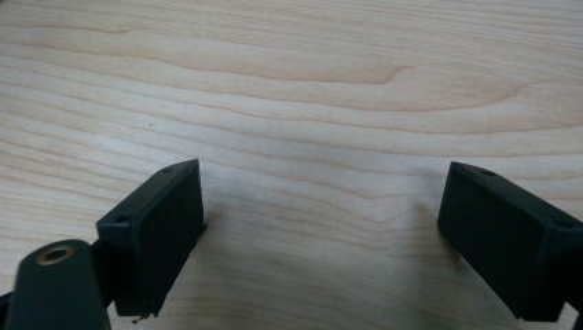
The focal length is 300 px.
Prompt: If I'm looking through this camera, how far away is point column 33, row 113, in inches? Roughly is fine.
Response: approx. 5 in

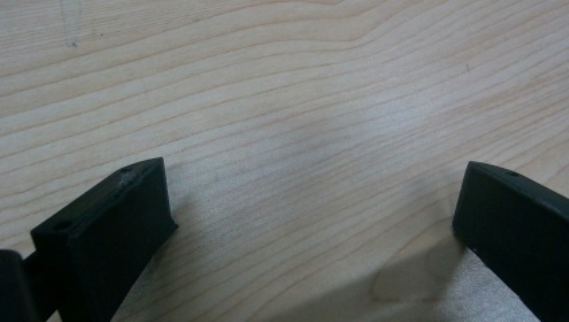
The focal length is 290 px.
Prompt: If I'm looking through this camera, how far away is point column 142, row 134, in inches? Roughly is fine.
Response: approx. 4 in

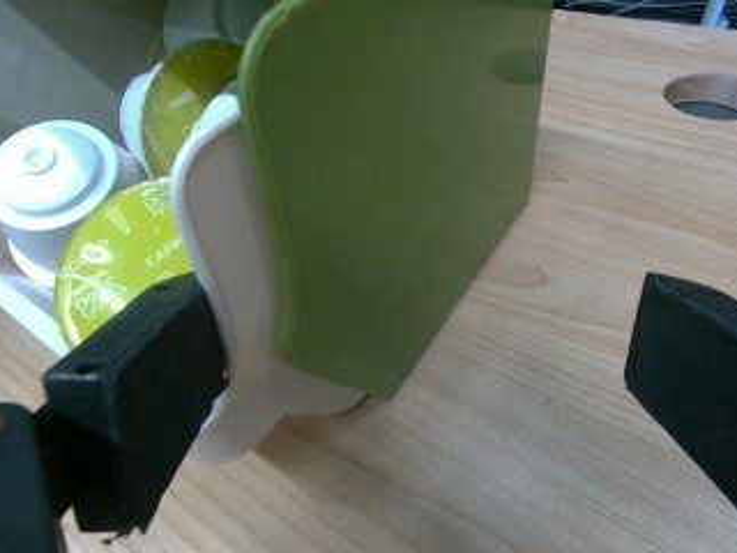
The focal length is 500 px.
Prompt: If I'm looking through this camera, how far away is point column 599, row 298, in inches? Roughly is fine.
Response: approx. 7 in

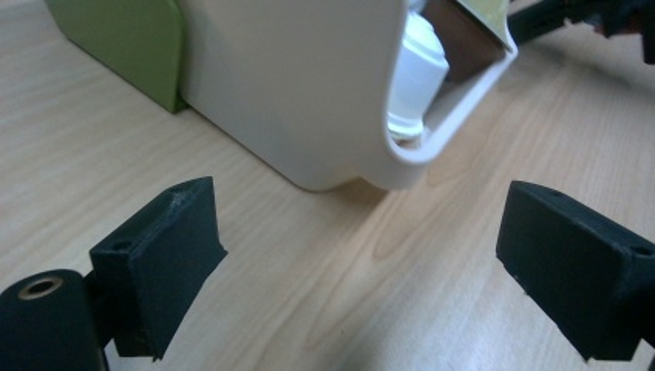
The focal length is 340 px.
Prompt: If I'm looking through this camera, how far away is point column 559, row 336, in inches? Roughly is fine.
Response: approx. 6 in

